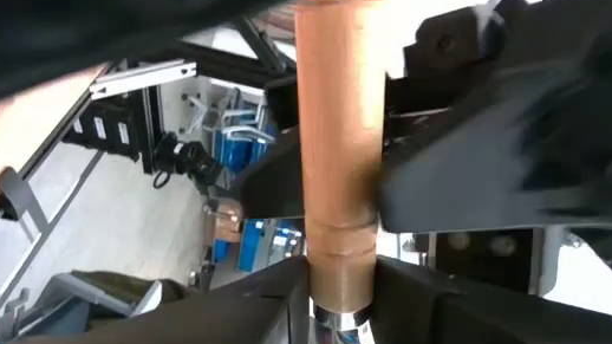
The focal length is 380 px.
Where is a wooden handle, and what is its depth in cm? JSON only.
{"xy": [339, 17], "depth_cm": 7.0}
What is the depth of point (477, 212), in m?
0.089
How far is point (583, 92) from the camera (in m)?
0.086
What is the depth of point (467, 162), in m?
0.084
